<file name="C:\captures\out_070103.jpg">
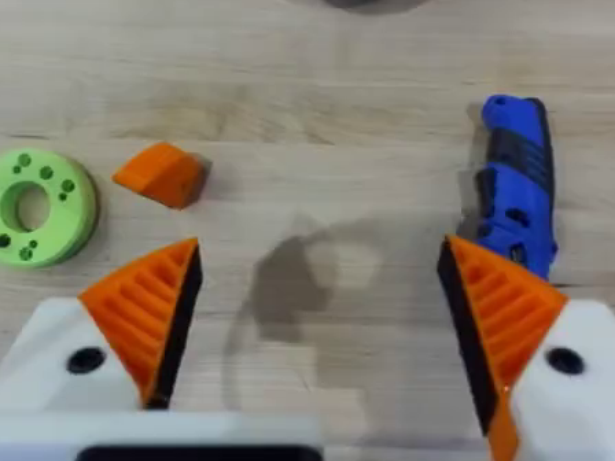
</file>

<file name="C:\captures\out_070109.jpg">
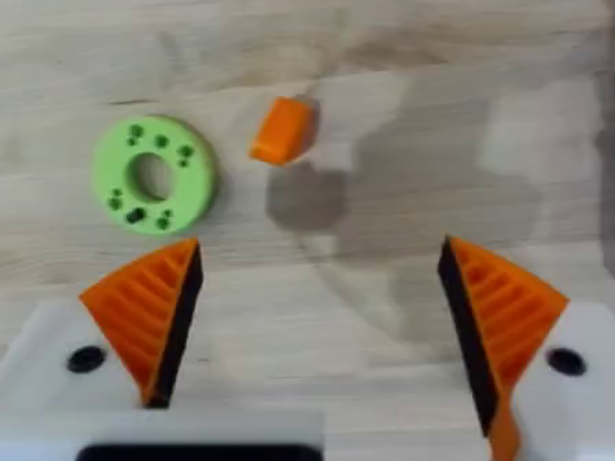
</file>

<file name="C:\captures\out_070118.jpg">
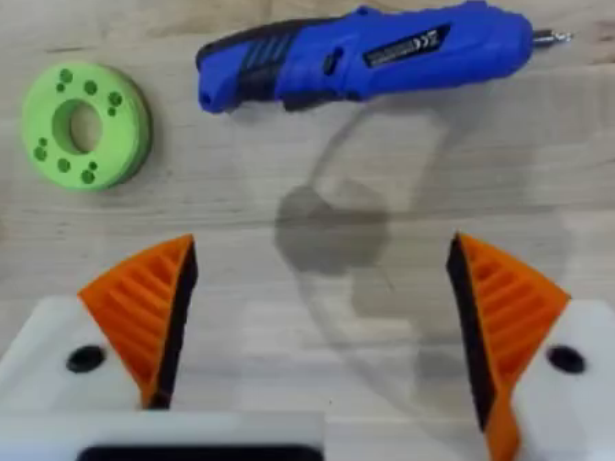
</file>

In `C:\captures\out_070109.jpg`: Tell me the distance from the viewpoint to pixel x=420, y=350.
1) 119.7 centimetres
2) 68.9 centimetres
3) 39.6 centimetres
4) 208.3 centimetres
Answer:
3)
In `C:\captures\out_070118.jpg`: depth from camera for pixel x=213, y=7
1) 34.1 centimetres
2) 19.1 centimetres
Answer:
1)
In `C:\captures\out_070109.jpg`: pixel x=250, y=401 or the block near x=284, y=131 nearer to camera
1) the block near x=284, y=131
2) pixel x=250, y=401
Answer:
1)
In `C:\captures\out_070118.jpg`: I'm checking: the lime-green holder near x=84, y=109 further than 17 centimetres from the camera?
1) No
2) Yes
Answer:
2)
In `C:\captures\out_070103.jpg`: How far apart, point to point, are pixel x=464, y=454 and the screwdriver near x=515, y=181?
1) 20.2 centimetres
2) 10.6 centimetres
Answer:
1)
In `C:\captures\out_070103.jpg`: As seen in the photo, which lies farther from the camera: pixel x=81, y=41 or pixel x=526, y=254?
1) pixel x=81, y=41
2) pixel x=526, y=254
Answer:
1)
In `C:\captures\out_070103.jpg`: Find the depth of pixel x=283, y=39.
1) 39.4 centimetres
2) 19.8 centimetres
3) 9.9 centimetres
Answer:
1)
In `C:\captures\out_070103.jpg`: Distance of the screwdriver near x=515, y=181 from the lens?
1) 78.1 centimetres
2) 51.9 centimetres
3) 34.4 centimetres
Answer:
3)
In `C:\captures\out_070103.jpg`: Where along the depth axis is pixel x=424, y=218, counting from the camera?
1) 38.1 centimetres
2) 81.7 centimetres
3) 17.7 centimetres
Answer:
1)
